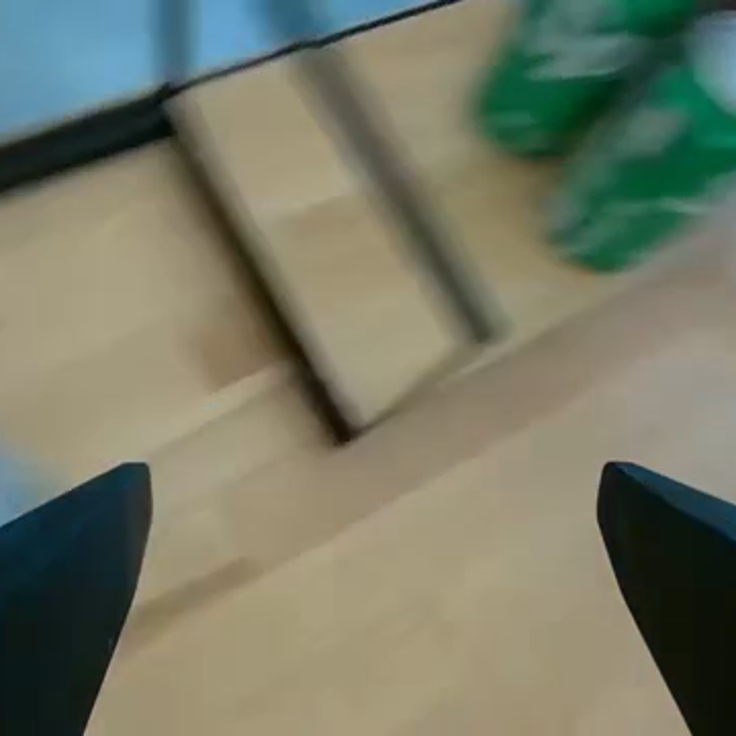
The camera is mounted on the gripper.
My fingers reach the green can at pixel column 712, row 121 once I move 143 millimeters right, 61 millimeters up and 170 millimeters forward.
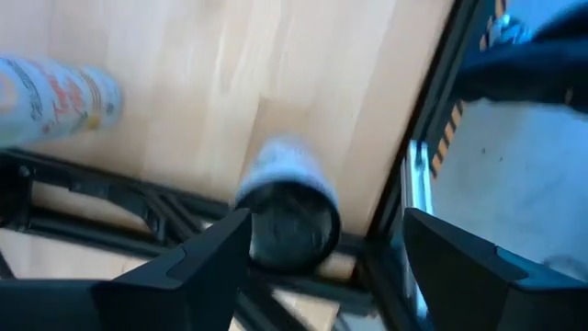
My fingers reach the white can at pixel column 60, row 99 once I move 166 millimeters left, 32 millimeters up and 100 millimeters forward.
